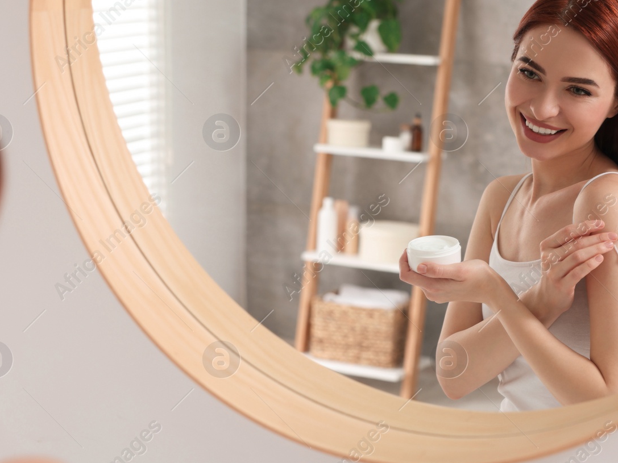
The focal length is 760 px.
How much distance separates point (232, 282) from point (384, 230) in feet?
1.90

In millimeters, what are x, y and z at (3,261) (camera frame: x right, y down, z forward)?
(-294, 29, 747)

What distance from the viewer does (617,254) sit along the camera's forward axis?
69 cm

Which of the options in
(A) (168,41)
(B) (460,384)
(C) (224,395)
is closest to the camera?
(C) (224,395)

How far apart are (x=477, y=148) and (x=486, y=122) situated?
79 mm

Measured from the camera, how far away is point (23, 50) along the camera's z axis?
0.72 m

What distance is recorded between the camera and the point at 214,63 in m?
2.29

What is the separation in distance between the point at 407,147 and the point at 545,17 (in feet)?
4.64

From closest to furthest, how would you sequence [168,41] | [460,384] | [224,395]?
[224,395], [460,384], [168,41]

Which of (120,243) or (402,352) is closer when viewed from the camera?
(120,243)

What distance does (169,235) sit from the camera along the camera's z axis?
0.79 meters

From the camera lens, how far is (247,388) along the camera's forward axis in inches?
28.4

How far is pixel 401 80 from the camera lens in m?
2.22

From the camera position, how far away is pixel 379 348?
2.16 metres

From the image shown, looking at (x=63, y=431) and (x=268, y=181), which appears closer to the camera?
(x=63, y=431)

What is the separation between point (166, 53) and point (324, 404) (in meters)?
1.62

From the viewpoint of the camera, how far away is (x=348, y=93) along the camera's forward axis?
2291 millimetres

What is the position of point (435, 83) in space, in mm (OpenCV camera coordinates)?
(363, -424, 2183)

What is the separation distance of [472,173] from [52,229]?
162 centimetres

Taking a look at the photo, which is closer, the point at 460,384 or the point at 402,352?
the point at 460,384

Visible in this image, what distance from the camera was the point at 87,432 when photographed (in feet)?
2.47

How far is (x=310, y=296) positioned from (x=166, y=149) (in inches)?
23.5

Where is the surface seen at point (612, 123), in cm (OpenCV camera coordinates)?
(32, -11, 79)
